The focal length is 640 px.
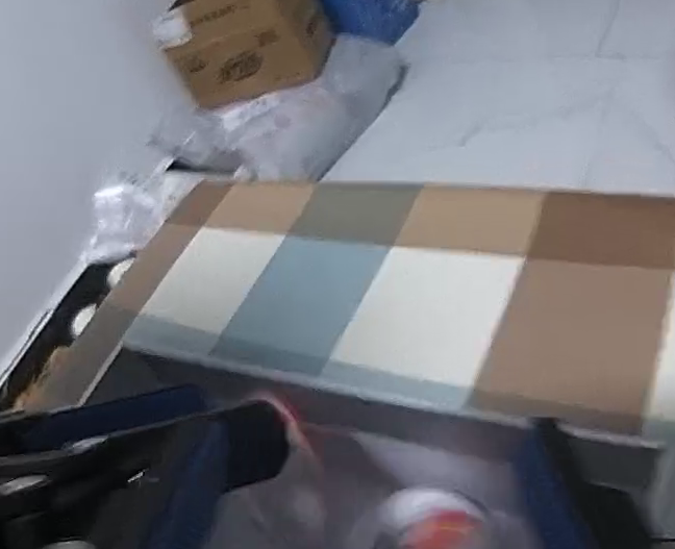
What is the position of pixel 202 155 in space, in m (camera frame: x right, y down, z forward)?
(-0.253, -0.220, 1.171)

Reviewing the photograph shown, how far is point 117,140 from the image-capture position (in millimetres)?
1160

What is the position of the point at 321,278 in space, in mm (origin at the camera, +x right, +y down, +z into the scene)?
(-7, 2, 299)

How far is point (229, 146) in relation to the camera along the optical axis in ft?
3.646

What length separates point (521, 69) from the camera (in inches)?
44.29

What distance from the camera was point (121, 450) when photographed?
12.6 centimetres

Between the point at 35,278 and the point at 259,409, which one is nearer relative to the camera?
the point at 259,409

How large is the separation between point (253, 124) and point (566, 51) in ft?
1.957

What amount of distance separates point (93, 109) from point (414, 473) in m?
1.103

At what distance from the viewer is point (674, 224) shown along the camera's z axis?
230 millimetres

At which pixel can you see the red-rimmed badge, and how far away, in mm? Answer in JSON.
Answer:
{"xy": [305, 487], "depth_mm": 204}

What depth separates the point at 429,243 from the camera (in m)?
0.285

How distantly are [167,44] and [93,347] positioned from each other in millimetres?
922

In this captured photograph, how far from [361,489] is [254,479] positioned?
5.9 centimetres

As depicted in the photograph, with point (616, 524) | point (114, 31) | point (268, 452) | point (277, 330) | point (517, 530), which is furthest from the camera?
point (114, 31)

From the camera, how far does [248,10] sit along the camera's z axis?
1042 millimetres

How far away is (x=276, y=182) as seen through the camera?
369 mm

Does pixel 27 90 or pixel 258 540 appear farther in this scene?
pixel 27 90
